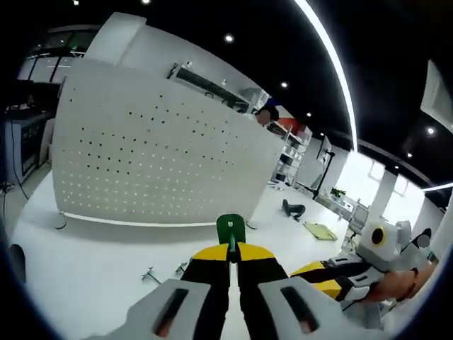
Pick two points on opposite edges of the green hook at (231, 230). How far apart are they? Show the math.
Real span ≈ 2.5 cm
Edges: (217, 232), (245, 230)
Span in pixels = sqrt((245 - 217)^2 + (232 - 230)^2) = 28 px
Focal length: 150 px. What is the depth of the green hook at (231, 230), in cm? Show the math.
Distance from the camera = focal length * real span / span in pixels = 150 * 2.5 / 28 = 13.4 cm
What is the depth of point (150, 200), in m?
0.340
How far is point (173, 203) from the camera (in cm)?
38.5
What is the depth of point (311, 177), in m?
4.744
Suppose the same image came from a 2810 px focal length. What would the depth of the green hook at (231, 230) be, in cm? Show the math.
Distance from the camera = focal length * real span / span in pixels = 2810 * 2.5 / 28 = 250.9 cm
